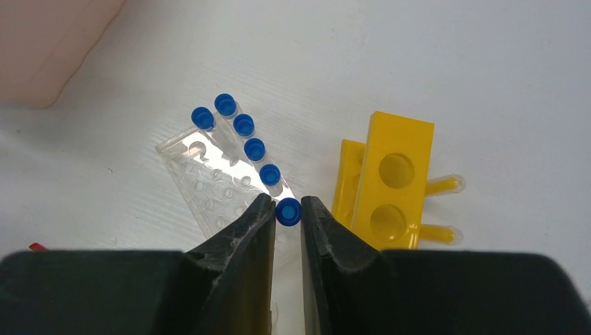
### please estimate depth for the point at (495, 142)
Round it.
0.28 m

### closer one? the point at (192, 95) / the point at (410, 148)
The point at (410, 148)

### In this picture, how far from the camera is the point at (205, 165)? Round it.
0.27 m

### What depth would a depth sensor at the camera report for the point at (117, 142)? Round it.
0.27 m

